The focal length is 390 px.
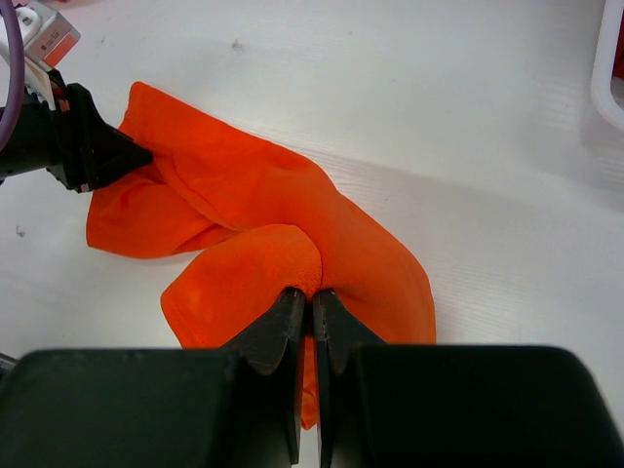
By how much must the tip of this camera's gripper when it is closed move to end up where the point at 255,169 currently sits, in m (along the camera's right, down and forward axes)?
(-0.056, -0.088, 0.262)

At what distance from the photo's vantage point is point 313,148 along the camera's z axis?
43.7 centimetres

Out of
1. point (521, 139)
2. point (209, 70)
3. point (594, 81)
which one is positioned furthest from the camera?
point (209, 70)

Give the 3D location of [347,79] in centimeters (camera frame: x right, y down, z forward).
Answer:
(4.5, -17.9, 44.7)

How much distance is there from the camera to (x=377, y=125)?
431 mm

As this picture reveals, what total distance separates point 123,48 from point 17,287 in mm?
332

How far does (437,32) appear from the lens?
44.1 centimetres

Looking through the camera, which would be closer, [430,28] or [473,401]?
[473,401]

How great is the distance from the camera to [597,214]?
0.378m

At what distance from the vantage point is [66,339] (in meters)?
0.438

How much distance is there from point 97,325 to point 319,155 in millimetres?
318

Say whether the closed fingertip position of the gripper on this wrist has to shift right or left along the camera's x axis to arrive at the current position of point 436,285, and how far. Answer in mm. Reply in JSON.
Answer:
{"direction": "right", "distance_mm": 129}

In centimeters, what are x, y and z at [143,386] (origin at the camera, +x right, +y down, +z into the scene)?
(-1.4, 1.3, 3.1)

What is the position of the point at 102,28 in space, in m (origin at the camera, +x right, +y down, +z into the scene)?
(-0.280, -0.277, 0.517)

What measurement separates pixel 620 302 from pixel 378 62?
1.150 ft

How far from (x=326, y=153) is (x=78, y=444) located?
16.50 inches

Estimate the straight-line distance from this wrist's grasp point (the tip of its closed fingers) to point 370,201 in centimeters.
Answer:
28.0

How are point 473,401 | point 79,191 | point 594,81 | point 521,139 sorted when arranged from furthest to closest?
1. point 521,139
2. point 79,191
3. point 594,81
4. point 473,401

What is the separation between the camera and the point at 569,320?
36.3 centimetres

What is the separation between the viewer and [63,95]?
321 millimetres

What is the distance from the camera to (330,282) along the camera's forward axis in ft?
0.485

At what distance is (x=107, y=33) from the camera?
514mm

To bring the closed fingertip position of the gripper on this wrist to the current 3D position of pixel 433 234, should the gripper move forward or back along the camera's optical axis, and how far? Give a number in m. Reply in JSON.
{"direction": "forward", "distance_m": 0.249}

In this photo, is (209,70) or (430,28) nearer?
(430,28)

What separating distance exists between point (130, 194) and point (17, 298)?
0.643 ft

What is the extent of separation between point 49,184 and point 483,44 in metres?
0.551

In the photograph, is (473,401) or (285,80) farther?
(285,80)
